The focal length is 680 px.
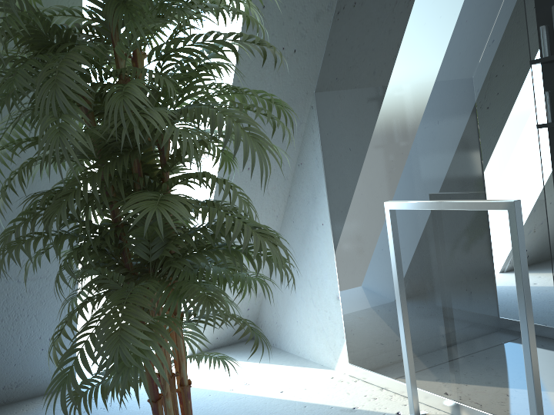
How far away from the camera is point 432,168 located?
260 cm

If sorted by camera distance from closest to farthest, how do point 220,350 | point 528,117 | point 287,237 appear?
point 528,117 < point 287,237 < point 220,350

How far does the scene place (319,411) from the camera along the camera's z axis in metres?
2.90

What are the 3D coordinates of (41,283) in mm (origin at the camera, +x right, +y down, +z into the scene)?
(-1091, 352, 3109)

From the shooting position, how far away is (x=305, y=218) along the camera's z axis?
11.3ft

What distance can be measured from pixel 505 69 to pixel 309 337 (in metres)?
1.85

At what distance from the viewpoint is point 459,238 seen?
2.53 metres

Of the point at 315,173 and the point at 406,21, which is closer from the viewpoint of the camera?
the point at 406,21

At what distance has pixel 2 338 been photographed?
3200 millimetres

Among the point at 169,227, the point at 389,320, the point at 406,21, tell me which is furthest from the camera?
the point at 389,320

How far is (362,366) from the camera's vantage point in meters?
3.21

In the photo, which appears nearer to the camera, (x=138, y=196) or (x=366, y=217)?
(x=138, y=196)

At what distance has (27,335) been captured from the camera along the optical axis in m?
3.27

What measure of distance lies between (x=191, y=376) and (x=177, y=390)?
161cm

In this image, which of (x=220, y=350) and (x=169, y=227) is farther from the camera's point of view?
(x=220, y=350)

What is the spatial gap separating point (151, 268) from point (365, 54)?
4.81 feet

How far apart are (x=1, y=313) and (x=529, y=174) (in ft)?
7.67

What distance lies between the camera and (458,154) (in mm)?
2473

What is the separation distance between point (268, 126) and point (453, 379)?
4.51 ft

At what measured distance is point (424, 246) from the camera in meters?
2.71

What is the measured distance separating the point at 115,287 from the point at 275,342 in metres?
2.21

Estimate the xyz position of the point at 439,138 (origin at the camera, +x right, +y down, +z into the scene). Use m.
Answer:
(0.59, -0.25, 2.54)

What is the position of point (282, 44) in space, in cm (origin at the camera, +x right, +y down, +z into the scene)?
(2, -70, 296)
